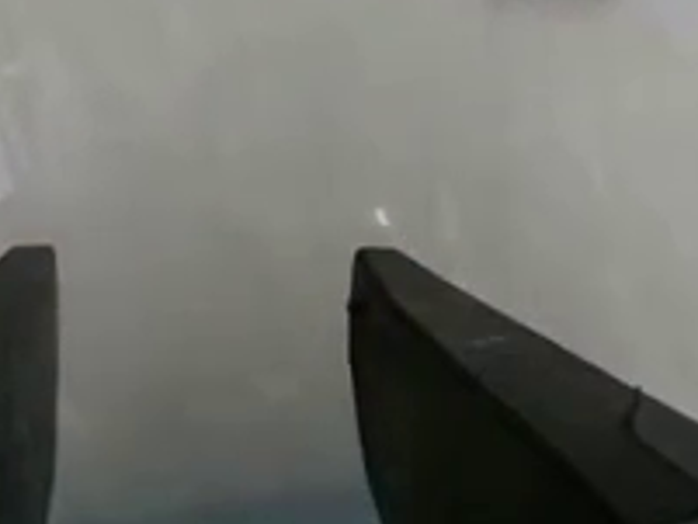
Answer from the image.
**Which has the larger distance to the camera, point <491, 397> or point <335, 36>?**
point <335, 36>

**Along the viewing direction, how far away is point <112, 456> (millimeters)? Leave out the unit.**
236

**Point <630, 244> is how far from the camera (millimeters)? Leave out the unit.**
253

**How far is point <474, 123> from me, looking through this camera (millimeters)? Leave out the unit.**
246

**Could you estimate how far point <557, 64> is from the camera (millimeters)? Leave out the unit.**
248

**Along the viewing direction, how far away is point <140, 480> (millimeters)? Leave out the unit.**
237

**Any idea how far point <474, 123> is from point <491, 397> (millimeters)? Leave out the unit.**
170

